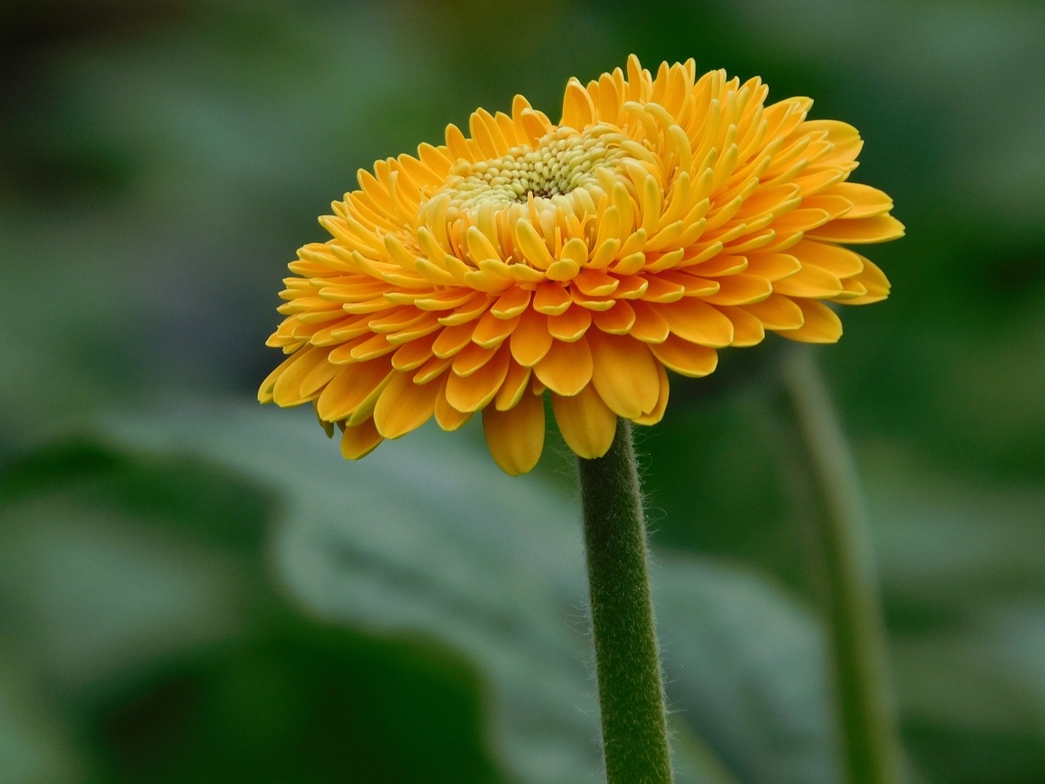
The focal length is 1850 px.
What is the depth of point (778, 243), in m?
0.247
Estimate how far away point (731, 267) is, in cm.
24.5
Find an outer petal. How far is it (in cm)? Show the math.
Location: (624, 374)
Edge pixels: (597, 332), (645, 413)
Apparent size = sqrt((645 - 597)^2 + (413 - 332)^2) = 94 px
Physical size: about 1.2 cm
Depth = focal length * physical size / apparent size = 1850 * 1.2 / 94 = 23.6 cm
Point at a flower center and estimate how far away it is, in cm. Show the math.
Location: (538, 172)
Edge pixels: (421, 208), (626, 152)
Apparent size = sqrt((626 - 421)^2 + (208 - 152)^2) = 213 px
Physical size: about 3.2 cm
Depth = focal length * physical size / apparent size = 1850 * 3.2 / 213 = 27.8 cm
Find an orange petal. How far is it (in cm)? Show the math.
Location: (859, 230)
Edge pixels: (806, 233), (903, 227)
Apparent size = sqrt((903 - 806)^2 + (233 - 227)^2) = 97 px
Physical size: about 1.4 cm
Depth = focal length * physical size / apparent size = 1850 * 1.4 / 97 = 26.7 cm
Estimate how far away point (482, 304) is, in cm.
25.1
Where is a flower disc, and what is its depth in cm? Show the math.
Location: (578, 260)
Edge pixels: (269, 376), (881, 193)
Apparent size = sqrt((881 - 269)^2 + (376 - 193)^2) = 639 px
Physical size: about 8.7 cm
Depth = focal length * physical size / apparent size = 1850 * 8.7 / 639 = 25.2 cm
